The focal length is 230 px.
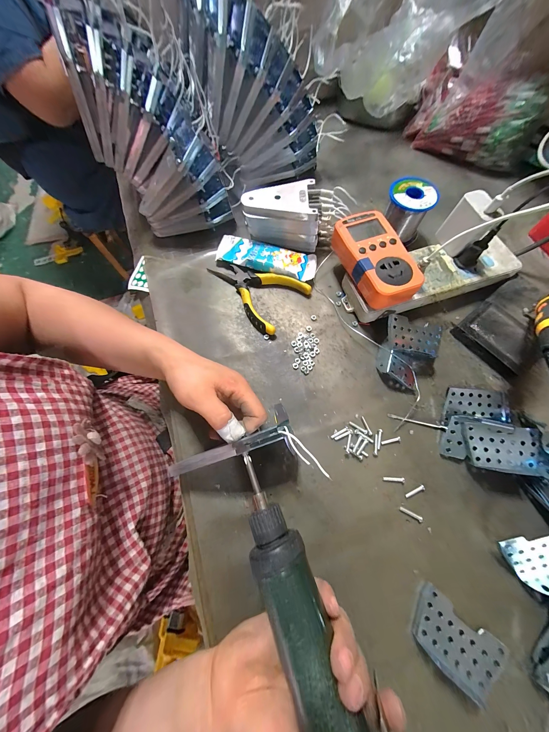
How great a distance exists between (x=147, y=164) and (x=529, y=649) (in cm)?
72.1

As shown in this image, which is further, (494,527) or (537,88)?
(537,88)

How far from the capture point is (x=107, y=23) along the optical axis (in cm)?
27.1

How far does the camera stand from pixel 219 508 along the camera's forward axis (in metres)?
0.252

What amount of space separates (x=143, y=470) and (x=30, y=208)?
2231mm

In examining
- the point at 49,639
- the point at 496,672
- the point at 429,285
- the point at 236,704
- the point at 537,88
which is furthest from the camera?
the point at 537,88

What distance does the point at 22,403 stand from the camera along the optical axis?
0.530ft

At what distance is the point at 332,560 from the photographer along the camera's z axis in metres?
0.231

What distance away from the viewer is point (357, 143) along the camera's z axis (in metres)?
0.455

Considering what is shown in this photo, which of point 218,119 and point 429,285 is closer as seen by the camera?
point 429,285

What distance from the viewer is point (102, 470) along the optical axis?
0.233m

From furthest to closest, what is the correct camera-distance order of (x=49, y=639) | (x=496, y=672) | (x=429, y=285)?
(x=429, y=285) > (x=496, y=672) > (x=49, y=639)

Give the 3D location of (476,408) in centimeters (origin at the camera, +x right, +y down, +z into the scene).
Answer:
(23.5, 4.9, 27.1)

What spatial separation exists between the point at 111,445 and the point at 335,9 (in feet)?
1.910

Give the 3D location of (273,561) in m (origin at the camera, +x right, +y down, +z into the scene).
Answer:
(-0.001, 0.139, 0.166)

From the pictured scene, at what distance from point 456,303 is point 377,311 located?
0.438 ft

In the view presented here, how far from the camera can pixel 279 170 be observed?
40.3 cm

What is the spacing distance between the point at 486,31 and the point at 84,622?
2.643ft

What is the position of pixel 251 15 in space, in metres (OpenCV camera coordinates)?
(-0.027, -0.410, 0.272)

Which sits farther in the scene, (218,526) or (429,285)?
(429,285)

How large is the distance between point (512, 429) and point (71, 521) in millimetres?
411

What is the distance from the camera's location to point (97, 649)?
0.512 ft

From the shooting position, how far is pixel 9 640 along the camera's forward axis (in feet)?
0.406
